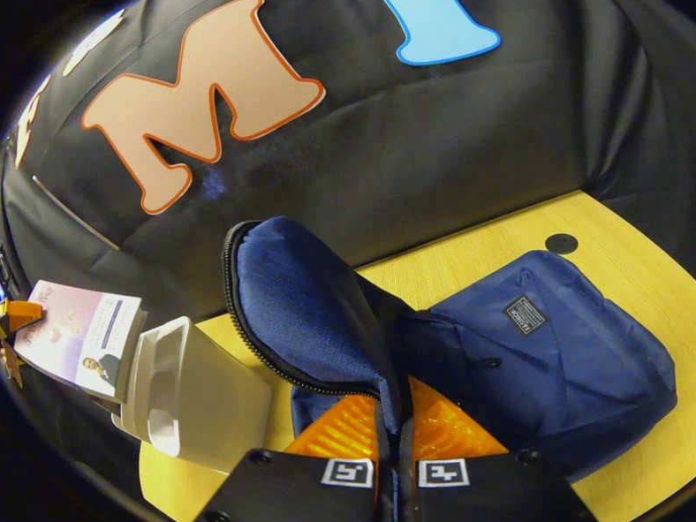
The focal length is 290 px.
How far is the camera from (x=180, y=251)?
508mm

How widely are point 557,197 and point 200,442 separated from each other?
27.01 inches

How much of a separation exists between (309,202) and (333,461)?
40.9cm

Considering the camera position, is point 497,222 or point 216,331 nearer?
point 497,222

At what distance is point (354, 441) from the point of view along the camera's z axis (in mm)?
81

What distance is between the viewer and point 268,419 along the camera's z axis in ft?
1.162

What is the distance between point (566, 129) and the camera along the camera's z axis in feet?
0.971

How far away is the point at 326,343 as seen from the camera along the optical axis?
0.349 ft

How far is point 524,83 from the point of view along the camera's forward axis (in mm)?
263

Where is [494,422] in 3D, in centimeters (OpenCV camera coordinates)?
(11.8, 16.2, 18.2)

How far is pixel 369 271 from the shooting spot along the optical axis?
518 millimetres

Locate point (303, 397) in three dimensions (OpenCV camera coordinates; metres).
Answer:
(-0.059, 0.177, 0.292)

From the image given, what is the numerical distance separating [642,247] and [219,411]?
607 mm

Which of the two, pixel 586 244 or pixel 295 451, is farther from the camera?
pixel 586 244

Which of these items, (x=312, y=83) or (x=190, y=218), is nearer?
(x=312, y=83)

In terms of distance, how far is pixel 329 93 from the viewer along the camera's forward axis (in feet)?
1.011

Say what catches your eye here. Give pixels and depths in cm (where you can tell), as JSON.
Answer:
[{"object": "blue schoolbag", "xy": [551, 353]}, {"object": "table", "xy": [692, 336]}, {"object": "white bookshelf", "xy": [198, 389], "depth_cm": 27.8}]

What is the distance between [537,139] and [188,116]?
523 mm
